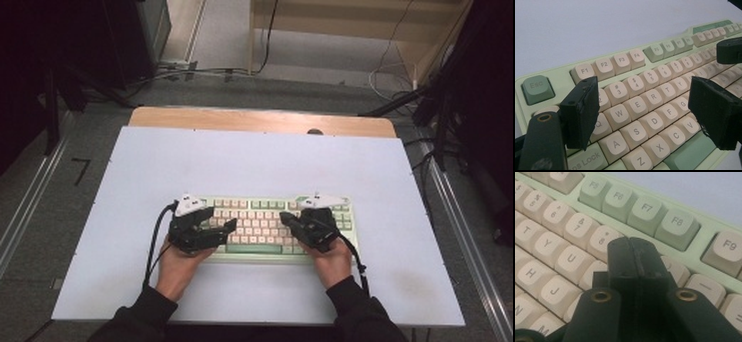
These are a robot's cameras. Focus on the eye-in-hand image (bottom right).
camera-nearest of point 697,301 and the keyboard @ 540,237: Point 697,301
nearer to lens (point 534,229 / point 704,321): Point 704,321
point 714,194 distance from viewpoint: 19.0 cm
